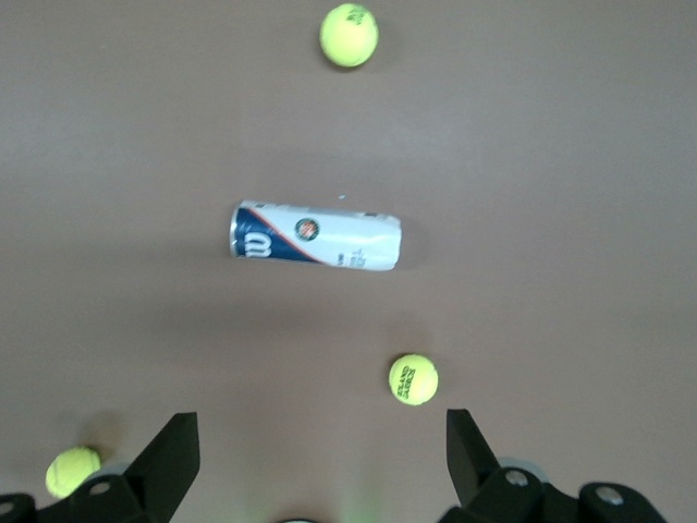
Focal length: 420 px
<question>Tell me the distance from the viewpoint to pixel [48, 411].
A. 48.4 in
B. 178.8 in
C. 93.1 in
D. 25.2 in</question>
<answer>D</answer>
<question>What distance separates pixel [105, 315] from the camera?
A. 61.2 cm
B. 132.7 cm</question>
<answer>A</answer>
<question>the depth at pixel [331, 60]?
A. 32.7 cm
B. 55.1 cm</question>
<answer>B</answer>
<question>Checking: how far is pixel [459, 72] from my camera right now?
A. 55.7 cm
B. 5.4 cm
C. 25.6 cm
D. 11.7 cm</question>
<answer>A</answer>
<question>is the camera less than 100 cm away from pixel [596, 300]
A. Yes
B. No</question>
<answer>A</answer>
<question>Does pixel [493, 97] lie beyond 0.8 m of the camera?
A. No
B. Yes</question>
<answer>A</answer>
